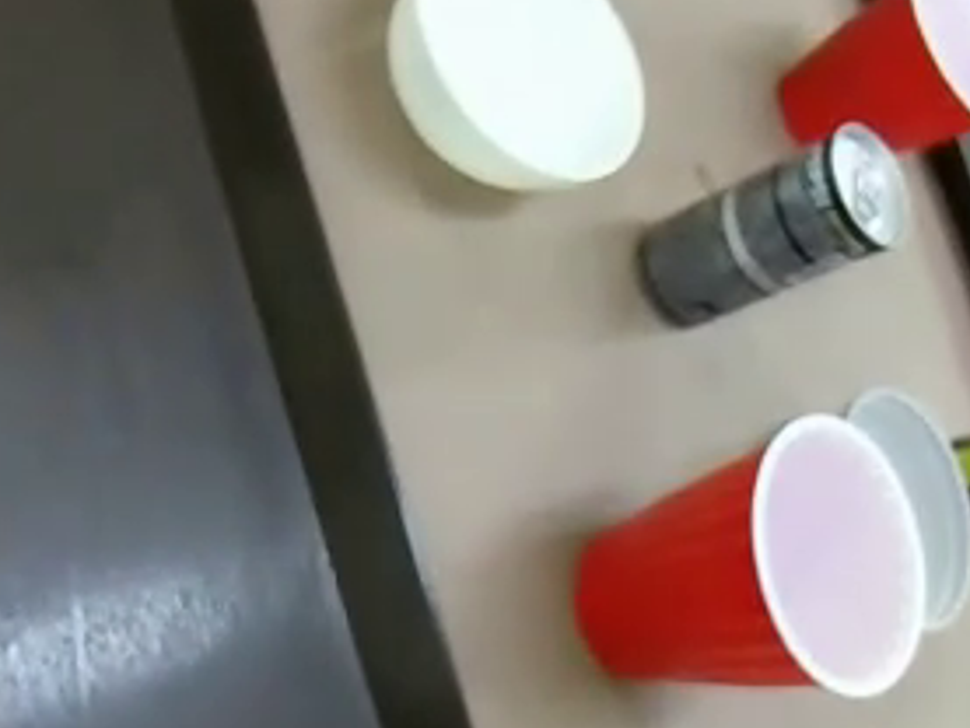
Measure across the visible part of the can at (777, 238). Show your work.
Actual span ≈ 4.8 cm
Edges: (748, 180), (798, 280)
Apparent span = √((798 - 748)² + (280 - 180)²) = 112 px
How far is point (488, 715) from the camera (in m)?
0.479
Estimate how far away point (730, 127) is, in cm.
64.2
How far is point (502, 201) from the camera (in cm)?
53.1
